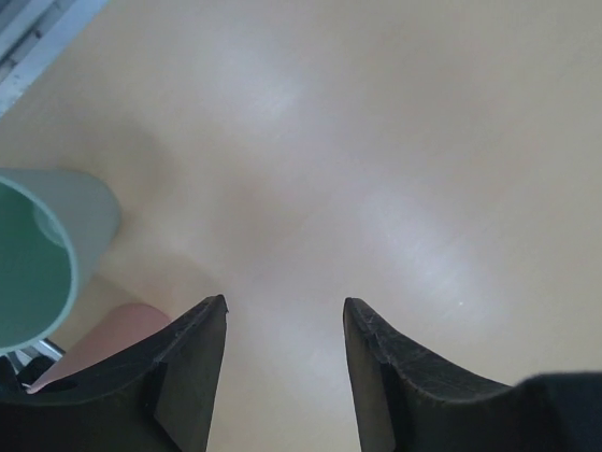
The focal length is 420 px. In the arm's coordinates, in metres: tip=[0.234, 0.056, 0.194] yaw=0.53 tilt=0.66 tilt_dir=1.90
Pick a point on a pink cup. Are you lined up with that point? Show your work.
Pink cup: at (127, 324)
Spot straight below the gripper: (257, 223)
Error right in the image ~ -0.096 m
Error up in the image ~ -0.064 m
Image right, in the arm's axes = (cos(yaw), sin(yaw)) = (cos(0.53), sin(0.53)) = (0.863, 0.506)
Image up, in the arm's axes = (-sin(yaw), cos(yaw)) = (-0.506, 0.863)
Move = error right * image right + error up * image up = -0.096 * (0.863, 0.506) + (-0.064) * (-0.506, 0.863) = (-0.050, -0.104) m
Target = tip + move = (0.234, 0.056) + (-0.050, -0.104) = (0.184, -0.048) m
Length of the move = sqrt((-0.050)**2 + (-0.104)**2) = 0.115 m
Lined up (within 0.02 m)? 0.115 >= 0.02, so no
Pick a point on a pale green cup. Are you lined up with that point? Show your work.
Pale green cup: at (33, 229)
Spot straight below the gripper: (257, 223)
Error right in the image ~ -0.156 m
Error up in the image ~ 0.002 m
Image right, in the arm's axes = (cos(yaw), sin(yaw)) = (cos(0.53), sin(0.53)) = (0.863, 0.506)
Image up, in the arm's axes = (-sin(yaw), cos(yaw)) = (-0.506, 0.863)
Move = error right * image right + error up * image up = -0.156 * (0.863, 0.506) + 0.002 * (-0.506, 0.863) = (-0.136, -0.077) m
Target = tip + move = (0.234, 0.056) + (-0.136, -0.077) = (0.098, -0.021) m
Length of the move = sqrt((-0.136)**2 + (-0.077)**2) = 0.156 m
Lined up (within 0.02 m)? 0.156 >= 0.02, so no
